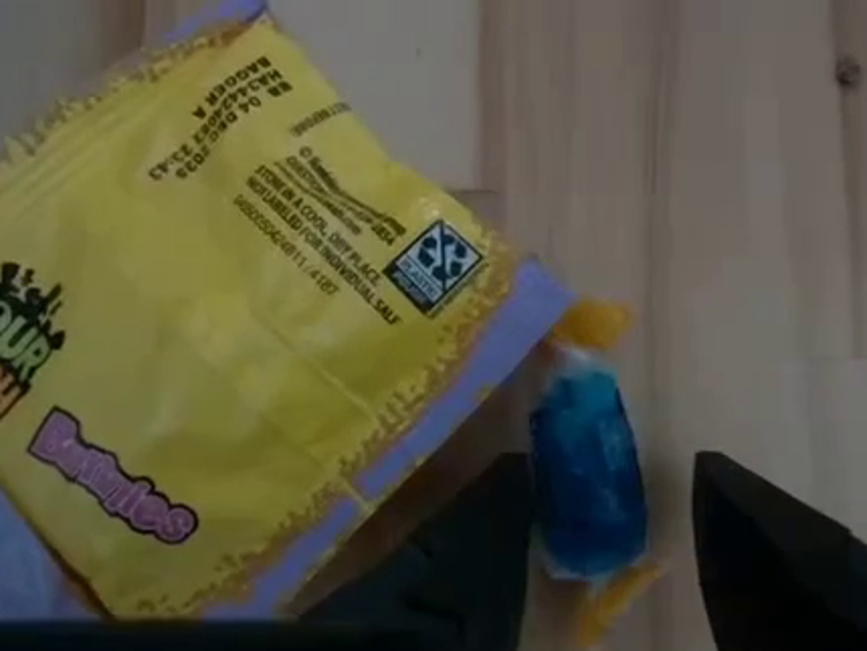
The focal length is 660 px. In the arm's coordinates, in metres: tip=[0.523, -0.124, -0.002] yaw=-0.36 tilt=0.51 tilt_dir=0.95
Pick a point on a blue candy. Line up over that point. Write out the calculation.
Blue candy: at (587, 482)
Going straight down, the gripper lands at: (595, 478)
Offset right in the picture ≈ -0.003 m
Offset up in the picture ≈ 0.000 m
Picture right, in the arm's axes = (cos(yaw), sin(yaw)) = (cos(-0.36), sin(-0.36)) = (0.936, -0.352)
Picture up, in the arm's axes = (-sin(yaw), cos(yaw)) = (0.352, 0.936)
Move = offset right × picture right + offset up × picture up = -0.003 × (0.936, -0.352) + 0.000 × (0.352, 0.936) = (-0.003, 0.001) m
New position = tip + move = (0.523, -0.124) + (-0.003, 0.001) = (0.520, -0.123) m
Length of the move = √((-0.003)² + 0.001²) = 0.003 m
Already lined up (within 0.02 m)? 0.003 < 0.02, so yes
